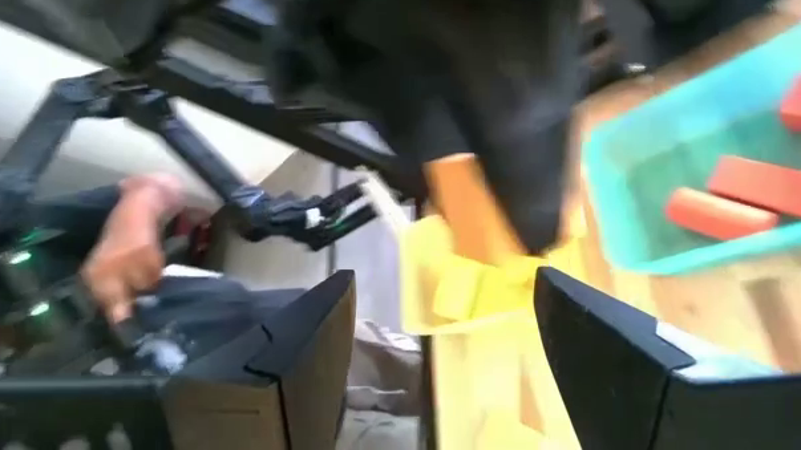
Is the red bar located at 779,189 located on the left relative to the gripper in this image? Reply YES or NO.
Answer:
NO.
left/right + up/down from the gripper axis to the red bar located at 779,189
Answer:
25 cm right and 3 cm down.
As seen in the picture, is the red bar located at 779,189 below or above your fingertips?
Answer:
Above.
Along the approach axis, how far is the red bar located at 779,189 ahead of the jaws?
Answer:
19 cm.
